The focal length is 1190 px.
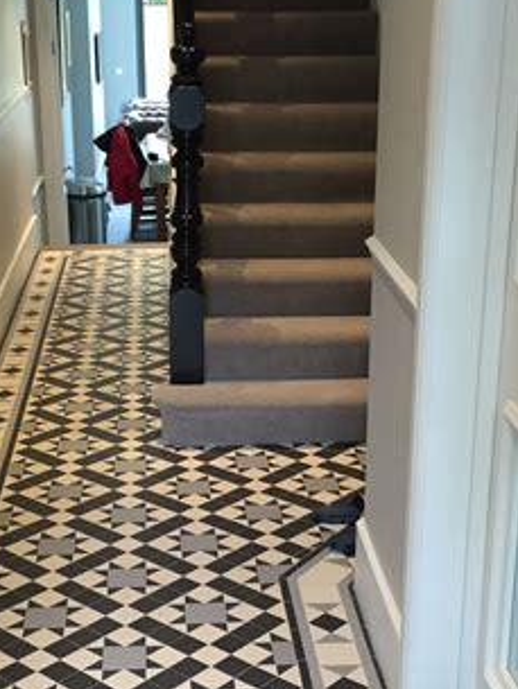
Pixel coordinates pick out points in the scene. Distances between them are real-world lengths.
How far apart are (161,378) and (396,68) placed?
8.18 feet

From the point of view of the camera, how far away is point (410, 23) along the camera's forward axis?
2443 millimetres

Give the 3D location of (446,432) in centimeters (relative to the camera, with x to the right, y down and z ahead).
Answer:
(36, 17, 230)

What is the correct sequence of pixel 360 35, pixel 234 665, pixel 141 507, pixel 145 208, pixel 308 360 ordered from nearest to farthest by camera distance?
1. pixel 234 665
2. pixel 141 507
3. pixel 308 360
4. pixel 360 35
5. pixel 145 208

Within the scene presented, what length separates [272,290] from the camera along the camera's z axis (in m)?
4.55

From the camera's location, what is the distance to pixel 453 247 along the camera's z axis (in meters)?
2.21

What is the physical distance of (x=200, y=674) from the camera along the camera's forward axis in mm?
2719

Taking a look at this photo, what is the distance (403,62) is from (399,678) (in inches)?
50.6

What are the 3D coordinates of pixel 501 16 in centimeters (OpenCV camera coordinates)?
(41, -55, 210)

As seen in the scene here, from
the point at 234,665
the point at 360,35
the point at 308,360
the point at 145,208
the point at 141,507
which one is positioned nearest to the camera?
the point at 234,665

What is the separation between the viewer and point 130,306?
6.00 metres

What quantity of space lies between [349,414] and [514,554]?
76.8 inches

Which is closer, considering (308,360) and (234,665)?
(234,665)

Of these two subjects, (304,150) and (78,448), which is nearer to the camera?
(78,448)

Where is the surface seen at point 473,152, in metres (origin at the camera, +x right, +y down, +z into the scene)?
(0.38, -0.34, 2.16)

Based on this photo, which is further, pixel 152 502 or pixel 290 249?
pixel 290 249

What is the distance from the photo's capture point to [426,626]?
2.41 meters

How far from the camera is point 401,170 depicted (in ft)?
8.37

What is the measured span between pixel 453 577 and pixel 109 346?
3.16 m

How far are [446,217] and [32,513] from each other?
1.89m

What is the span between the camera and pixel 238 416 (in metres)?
4.16

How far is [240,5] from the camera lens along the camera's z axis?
5.47 meters

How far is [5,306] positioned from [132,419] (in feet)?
4.73
